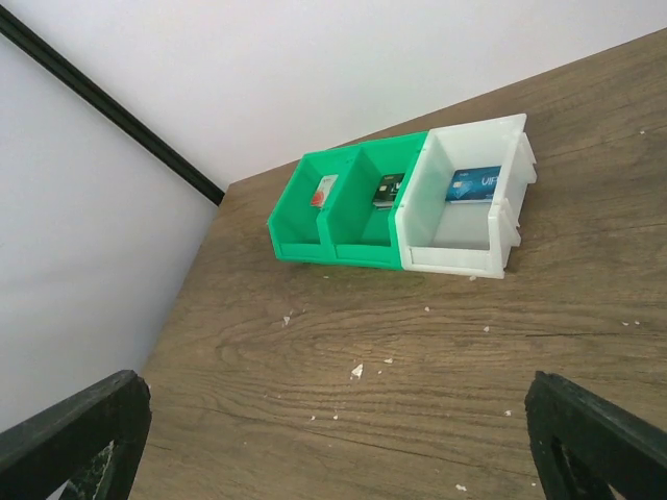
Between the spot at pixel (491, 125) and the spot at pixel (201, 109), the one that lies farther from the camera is the spot at pixel (201, 109).
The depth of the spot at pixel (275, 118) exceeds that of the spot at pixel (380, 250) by 28.3cm.
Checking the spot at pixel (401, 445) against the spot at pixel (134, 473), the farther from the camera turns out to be the spot at pixel (401, 445).
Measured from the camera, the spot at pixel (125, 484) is 8.6cm away.
